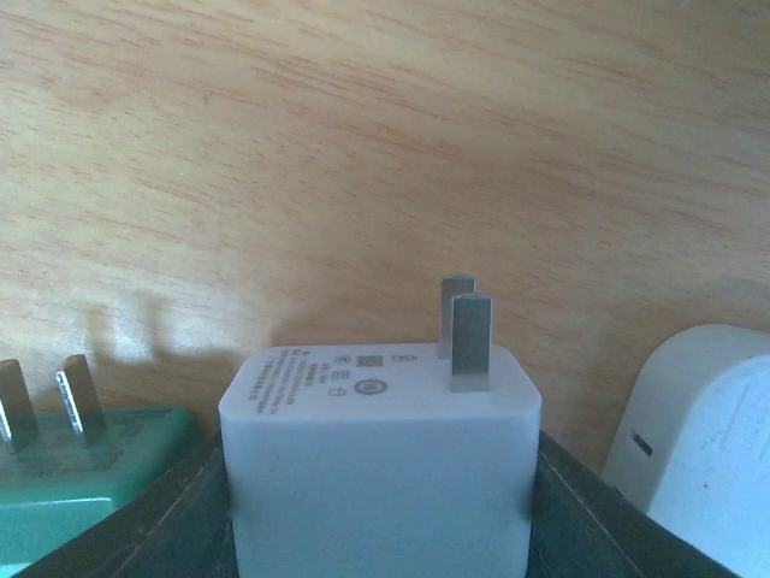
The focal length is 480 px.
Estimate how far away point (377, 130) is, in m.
0.085
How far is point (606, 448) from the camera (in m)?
0.102
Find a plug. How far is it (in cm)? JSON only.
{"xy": [380, 460], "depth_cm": 7.1}
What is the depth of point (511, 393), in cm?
7.6
